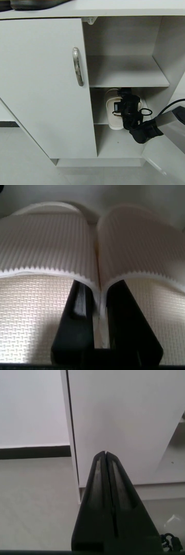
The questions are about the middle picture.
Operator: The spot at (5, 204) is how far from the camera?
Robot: Its depth is about 18.5 cm.
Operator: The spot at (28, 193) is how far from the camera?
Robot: Its depth is about 17.9 cm.
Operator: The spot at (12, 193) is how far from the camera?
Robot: Its depth is about 17.8 cm.
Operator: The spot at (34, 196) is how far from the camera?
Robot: Its depth is about 18.2 cm.
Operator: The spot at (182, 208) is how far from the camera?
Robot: Its depth is about 20.7 cm.
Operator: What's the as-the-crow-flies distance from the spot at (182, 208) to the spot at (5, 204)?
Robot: Straight line: 20.9 cm.
